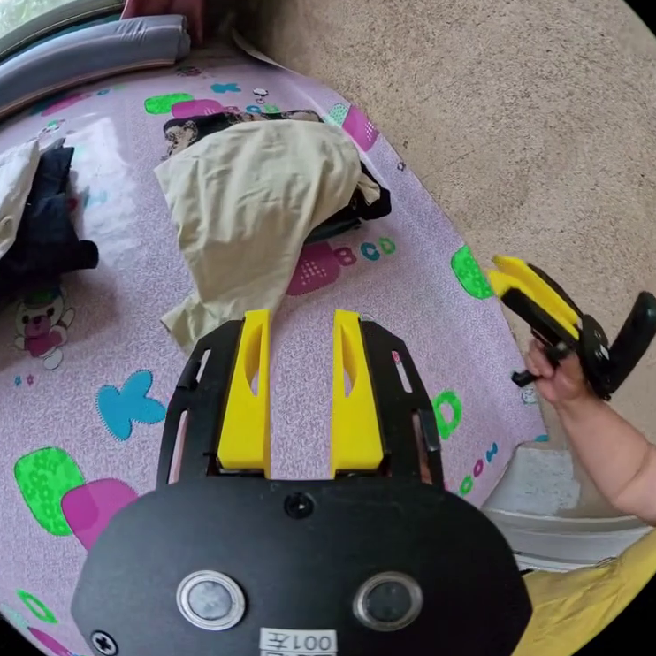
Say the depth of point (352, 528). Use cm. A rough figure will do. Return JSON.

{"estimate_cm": 4}

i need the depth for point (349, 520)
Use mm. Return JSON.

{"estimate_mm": 46}

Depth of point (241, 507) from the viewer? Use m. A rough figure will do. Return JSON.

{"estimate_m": 0.05}

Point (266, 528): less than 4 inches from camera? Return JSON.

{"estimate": true}

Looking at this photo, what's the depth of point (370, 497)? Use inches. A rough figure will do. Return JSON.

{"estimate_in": 2}

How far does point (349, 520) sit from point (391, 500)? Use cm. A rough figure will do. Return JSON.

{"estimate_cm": 1}

